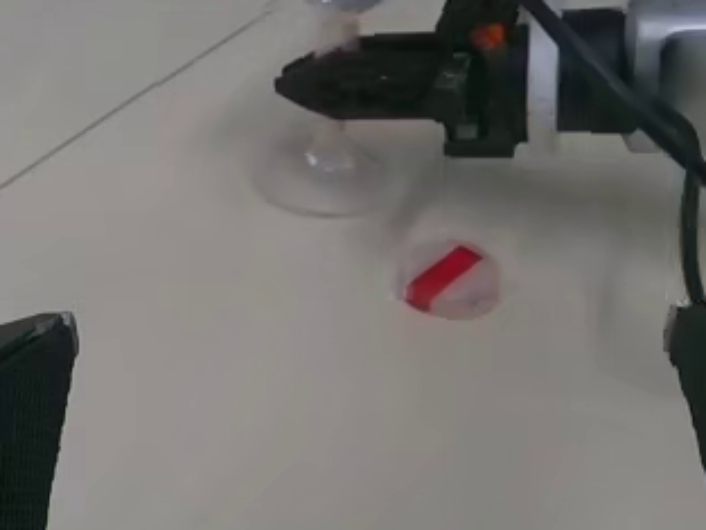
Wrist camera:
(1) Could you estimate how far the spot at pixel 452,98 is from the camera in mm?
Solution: 338 millimeters
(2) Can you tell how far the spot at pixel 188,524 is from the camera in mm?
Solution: 256 millimeters
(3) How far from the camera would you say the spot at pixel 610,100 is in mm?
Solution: 325 millimeters
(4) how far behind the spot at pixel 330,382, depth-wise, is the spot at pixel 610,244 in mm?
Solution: 66 millimeters
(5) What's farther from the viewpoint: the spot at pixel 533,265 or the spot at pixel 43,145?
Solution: The spot at pixel 43,145
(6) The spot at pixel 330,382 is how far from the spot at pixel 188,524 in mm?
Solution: 73 millimeters
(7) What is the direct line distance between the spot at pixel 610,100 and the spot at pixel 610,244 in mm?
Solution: 70 millimeters
